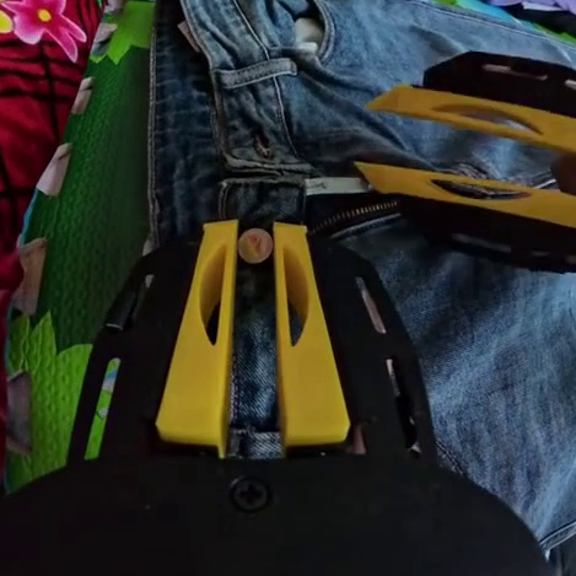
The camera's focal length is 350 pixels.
i need the depth for pixel [385, 398]
No need to be exact. Reply in plain English. Approximately 73 mm.
Going by depth from the camera, is pixel [19, 144] the nearer one relative to pixel [82, 246]? Yes
Can you tell how far pixel [133, 391] is from the camera? No need to be exact. Reply in plain English. Roughly 70 mm from the viewpoint.
Give me the direct distance from pixel [385, 398] to pixel [19, 144]. No need to be exact. Reply in plain English. That's roughly 221 mm.
What depth would a depth sensor at the camera report for pixel [258, 143]? No need to be exact. Reply in plain English. Depth: 233 mm.
Distance of pixel [274, 103] from the lens? No need to be exact. Reply in plain English. About 247 mm.
Estimate how far from the lens pixel [156, 415] is. No need to be exact. Reply in plain English. Depth: 68 mm.
